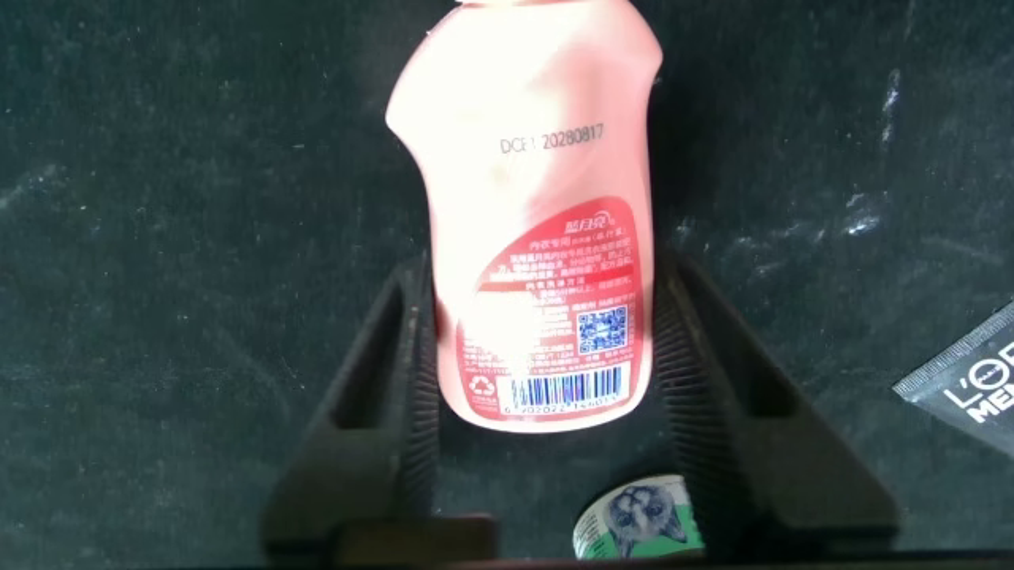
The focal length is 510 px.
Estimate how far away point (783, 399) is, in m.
0.078
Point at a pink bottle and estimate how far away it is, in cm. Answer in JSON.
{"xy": [518, 108], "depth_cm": 8.5}
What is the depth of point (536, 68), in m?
0.082
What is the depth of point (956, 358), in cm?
17.2
